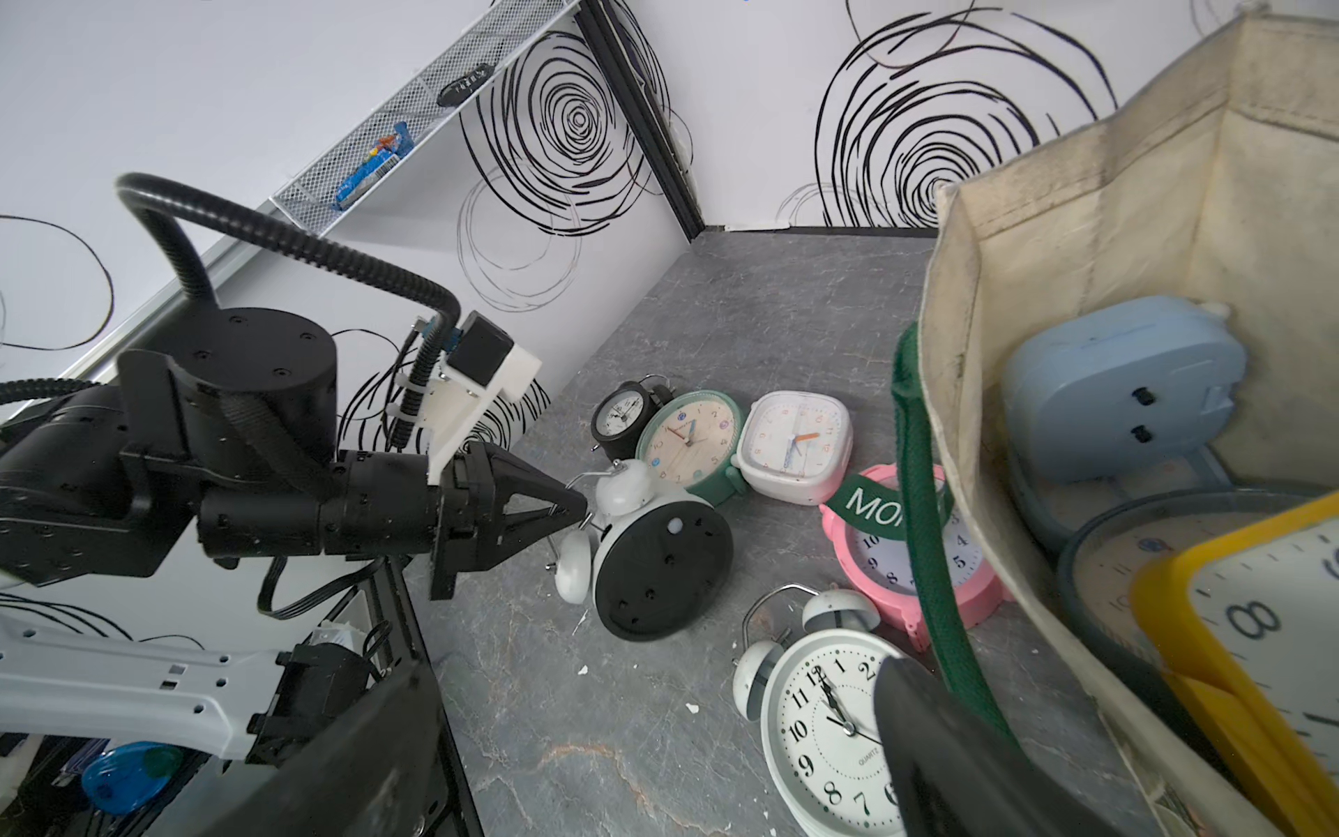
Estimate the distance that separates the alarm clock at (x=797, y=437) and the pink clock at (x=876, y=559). 12.0 centimeters
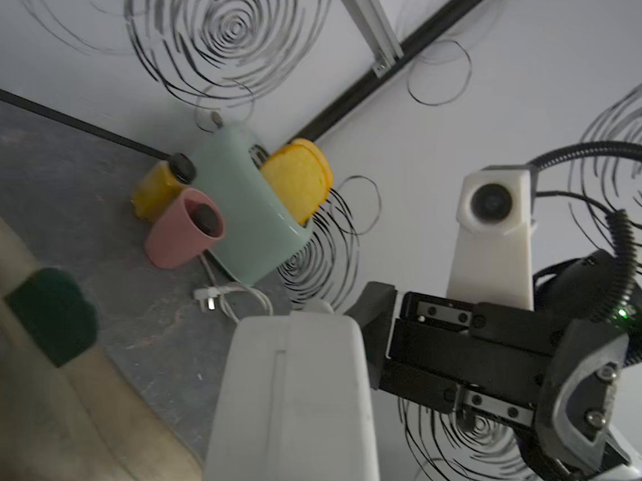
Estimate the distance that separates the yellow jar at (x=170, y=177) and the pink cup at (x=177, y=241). 8.9 centimeters
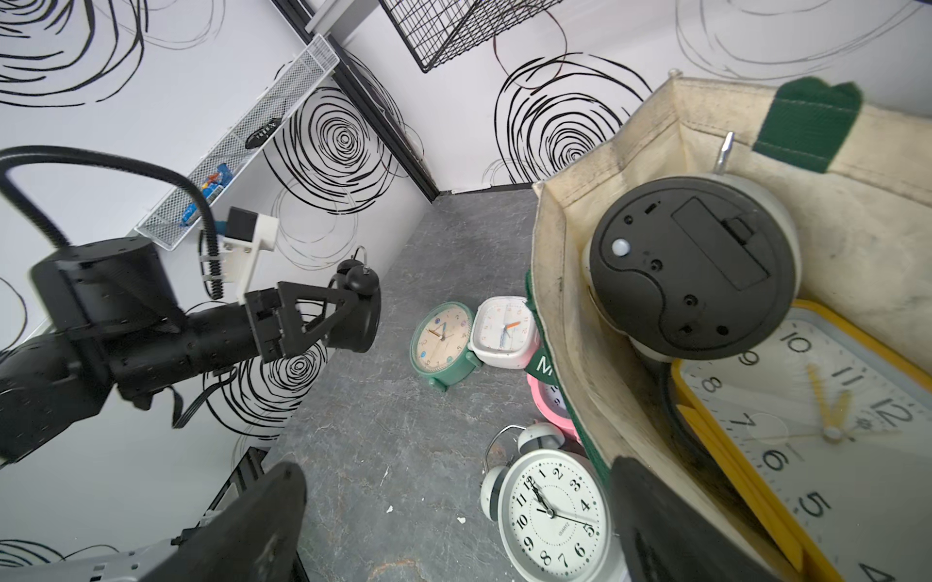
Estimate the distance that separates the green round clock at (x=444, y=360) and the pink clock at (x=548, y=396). 17.2 centimeters
